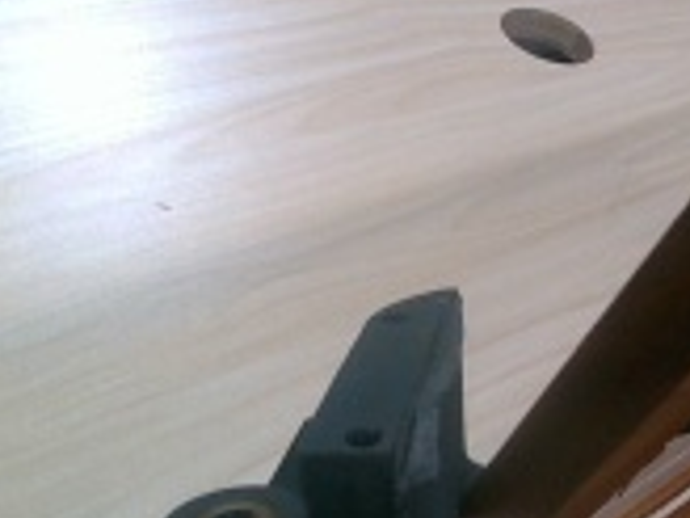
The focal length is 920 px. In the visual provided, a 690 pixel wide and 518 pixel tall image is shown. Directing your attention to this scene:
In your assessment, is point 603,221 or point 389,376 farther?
point 603,221

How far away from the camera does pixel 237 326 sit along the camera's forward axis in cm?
29.0

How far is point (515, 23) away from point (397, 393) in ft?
1.339

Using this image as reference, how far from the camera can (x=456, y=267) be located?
323 mm

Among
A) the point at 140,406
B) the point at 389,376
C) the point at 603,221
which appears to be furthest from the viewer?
the point at 603,221

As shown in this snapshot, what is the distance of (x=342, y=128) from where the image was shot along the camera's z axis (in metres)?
0.369

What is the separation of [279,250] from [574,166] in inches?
5.42

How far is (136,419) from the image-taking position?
0.858 ft

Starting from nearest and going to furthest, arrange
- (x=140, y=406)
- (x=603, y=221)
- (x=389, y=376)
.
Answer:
(x=389, y=376) → (x=140, y=406) → (x=603, y=221)

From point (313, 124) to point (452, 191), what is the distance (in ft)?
0.196

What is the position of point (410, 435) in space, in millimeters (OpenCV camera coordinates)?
(5, 15, 75)

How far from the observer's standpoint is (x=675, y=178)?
387mm

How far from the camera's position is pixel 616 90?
0.429m

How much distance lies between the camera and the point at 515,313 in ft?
1.022

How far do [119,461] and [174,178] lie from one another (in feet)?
0.369

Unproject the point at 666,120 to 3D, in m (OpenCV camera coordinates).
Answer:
(0.153, -0.067, 0.419)

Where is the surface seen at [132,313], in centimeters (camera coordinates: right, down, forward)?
(-6.0, 1.6, 28.7)

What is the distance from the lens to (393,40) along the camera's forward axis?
42.1 centimetres

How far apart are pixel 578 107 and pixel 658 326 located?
364 millimetres

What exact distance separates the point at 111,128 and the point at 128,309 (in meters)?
0.084

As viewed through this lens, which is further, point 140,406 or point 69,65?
point 69,65

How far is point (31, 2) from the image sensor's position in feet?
1.278
